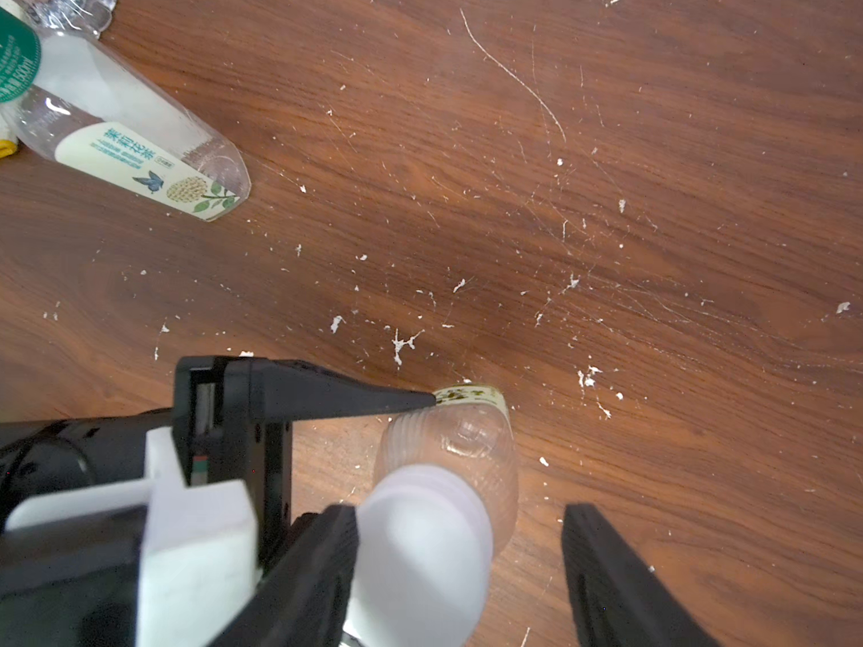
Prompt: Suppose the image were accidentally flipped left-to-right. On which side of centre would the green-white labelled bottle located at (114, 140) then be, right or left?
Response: right

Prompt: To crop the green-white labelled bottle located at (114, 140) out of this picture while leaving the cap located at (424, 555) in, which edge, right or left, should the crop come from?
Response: left

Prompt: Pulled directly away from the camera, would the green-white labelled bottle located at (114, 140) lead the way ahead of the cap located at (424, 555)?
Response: yes

